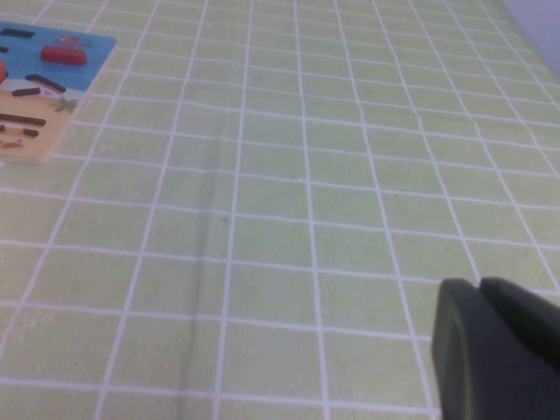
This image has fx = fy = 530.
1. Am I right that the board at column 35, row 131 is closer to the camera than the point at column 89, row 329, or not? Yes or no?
No
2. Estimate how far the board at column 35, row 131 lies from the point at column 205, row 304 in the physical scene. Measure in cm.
18
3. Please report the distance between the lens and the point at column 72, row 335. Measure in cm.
24
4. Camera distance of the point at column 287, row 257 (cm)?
29
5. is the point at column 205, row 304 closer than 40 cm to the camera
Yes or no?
Yes
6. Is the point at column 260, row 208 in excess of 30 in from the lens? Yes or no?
No
